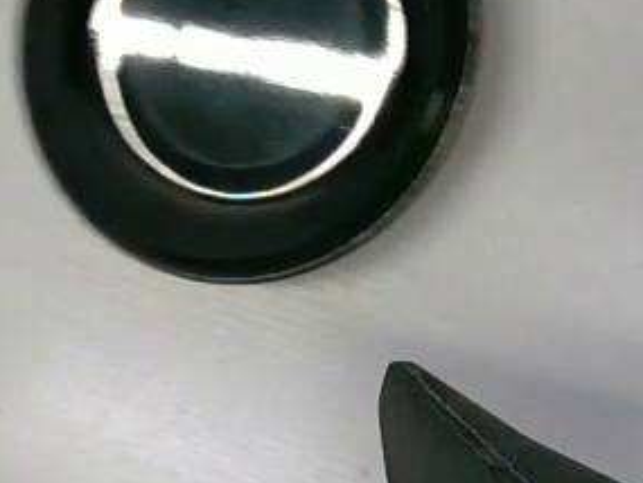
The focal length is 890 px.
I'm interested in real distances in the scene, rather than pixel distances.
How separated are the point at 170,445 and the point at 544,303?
0.14 metres

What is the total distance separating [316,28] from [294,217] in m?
0.06

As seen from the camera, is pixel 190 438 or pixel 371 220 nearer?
pixel 371 220

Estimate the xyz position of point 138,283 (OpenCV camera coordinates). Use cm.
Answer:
(-6.5, 1.5, 31.0)

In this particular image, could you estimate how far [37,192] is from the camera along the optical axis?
31.7 centimetres

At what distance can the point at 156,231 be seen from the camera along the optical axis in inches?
11.43

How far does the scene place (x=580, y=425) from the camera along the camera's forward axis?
0.28 meters

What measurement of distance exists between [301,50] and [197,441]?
0.453 feet

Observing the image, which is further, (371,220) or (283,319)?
(283,319)

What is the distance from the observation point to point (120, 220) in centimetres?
29.2

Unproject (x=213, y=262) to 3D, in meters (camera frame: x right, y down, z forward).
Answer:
(-0.035, 0.007, 0.285)

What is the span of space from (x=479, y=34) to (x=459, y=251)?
0.07m

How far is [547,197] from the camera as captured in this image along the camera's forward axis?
276 mm

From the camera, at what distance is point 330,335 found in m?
0.29

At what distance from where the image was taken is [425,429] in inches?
4.80

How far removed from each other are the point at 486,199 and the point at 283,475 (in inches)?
4.48

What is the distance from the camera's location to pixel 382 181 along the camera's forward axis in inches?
10.72

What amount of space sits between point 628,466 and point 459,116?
11.5cm

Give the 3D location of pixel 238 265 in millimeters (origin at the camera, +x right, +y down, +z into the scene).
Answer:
(-27, 8, 283)

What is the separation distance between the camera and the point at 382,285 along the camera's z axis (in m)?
0.29

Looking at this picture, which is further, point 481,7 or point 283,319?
point 283,319
